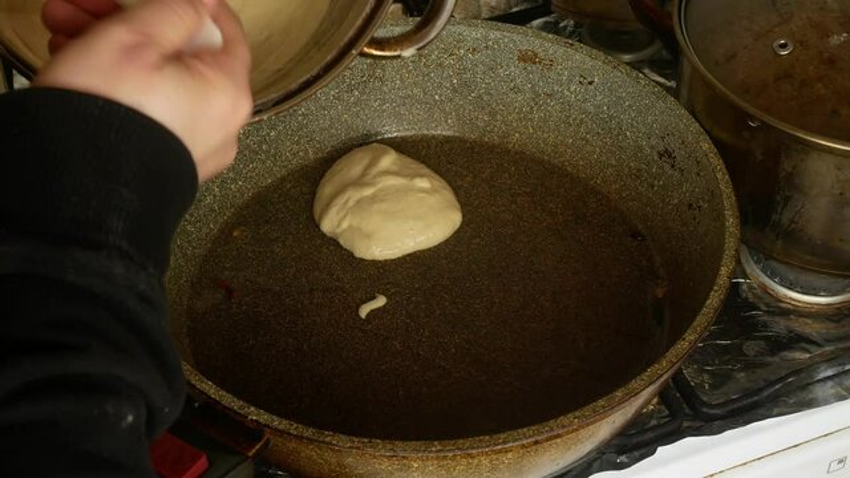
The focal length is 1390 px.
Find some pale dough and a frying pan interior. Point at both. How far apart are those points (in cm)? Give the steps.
Pale dough: pixel (384, 203), depth ≈ 67.0 cm
Frying pan interior: pixel (484, 294), depth ≈ 64.3 cm
Gap in the image plane ≈ 6.3 cm
Depth gap = 67.0 - 64.3 = 2.7 cm
Total distance = sqrt(gap in the image plane^2 + depth gap^2) = sqrt(6.3^2 + 2.7^2) = 6.9 cm
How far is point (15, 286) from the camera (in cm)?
42.2
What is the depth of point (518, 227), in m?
0.673
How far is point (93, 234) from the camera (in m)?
0.426
